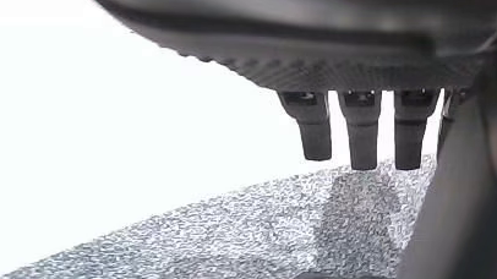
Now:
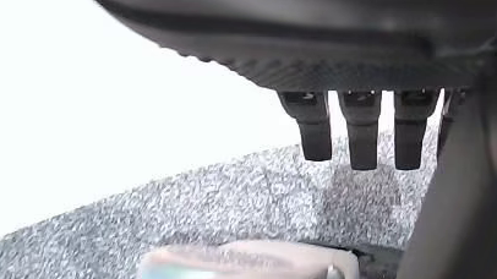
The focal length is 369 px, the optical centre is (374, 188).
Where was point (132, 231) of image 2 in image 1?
[131, 269]
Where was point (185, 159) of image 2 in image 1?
[183, 192]
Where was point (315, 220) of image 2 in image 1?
[316, 253]
